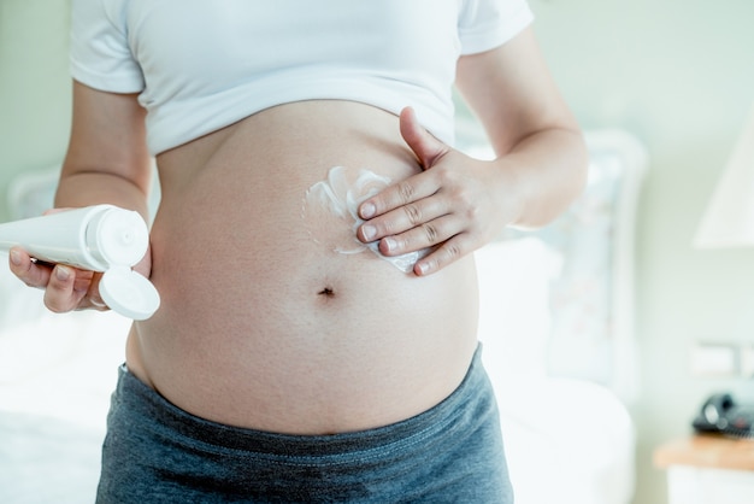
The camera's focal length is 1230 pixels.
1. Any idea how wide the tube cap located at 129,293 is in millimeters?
approx. 38 millimetres
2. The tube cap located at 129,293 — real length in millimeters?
approx. 56 millimetres
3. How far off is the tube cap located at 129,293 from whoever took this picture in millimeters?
approx. 1082 millimetres
